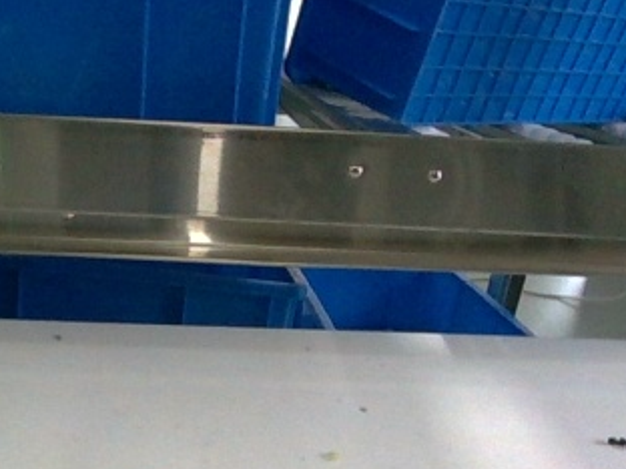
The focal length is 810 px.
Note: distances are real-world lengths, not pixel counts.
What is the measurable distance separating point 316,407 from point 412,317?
40.33 inches

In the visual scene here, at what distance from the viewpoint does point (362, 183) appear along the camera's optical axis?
577mm

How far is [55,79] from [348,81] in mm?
380

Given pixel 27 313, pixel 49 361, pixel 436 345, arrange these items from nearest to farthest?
pixel 49 361 → pixel 436 345 → pixel 27 313

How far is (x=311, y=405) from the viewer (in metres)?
0.57

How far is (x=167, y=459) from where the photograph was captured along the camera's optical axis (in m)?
0.49

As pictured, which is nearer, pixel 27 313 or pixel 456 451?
pixel 456 451

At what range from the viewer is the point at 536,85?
2.955 feet

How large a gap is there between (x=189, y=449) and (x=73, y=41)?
0.29m

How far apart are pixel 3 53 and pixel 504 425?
43.6 centimetres

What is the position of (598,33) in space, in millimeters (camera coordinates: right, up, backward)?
(296, 210, -918)

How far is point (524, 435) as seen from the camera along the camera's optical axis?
576 millimetres

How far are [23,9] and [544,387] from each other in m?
0.47

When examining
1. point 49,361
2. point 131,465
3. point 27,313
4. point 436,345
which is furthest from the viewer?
point 27,313

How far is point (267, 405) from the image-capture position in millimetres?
559

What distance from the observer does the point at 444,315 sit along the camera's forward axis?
5.113 ft

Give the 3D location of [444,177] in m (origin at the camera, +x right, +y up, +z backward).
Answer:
(0.090, 0.039, -0.588)

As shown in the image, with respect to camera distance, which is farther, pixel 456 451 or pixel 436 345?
pixel 436 345

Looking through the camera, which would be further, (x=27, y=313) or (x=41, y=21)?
(x=27, y=313)

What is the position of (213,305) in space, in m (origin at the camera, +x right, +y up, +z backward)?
(-0.115, -0.082, -0.908)

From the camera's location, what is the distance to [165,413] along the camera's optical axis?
1.751 ft

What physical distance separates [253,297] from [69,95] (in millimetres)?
412

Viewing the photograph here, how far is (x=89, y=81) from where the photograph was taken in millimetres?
549
